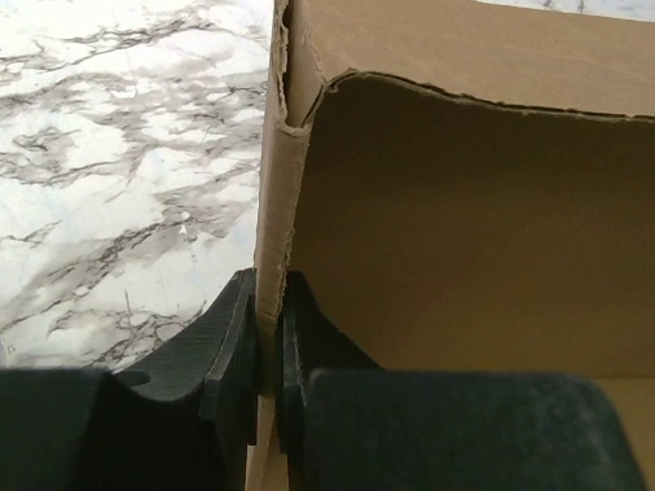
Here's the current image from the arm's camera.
From the wrist camera view, is the cardboard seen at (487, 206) on the gripper's left side?
Answer:
no
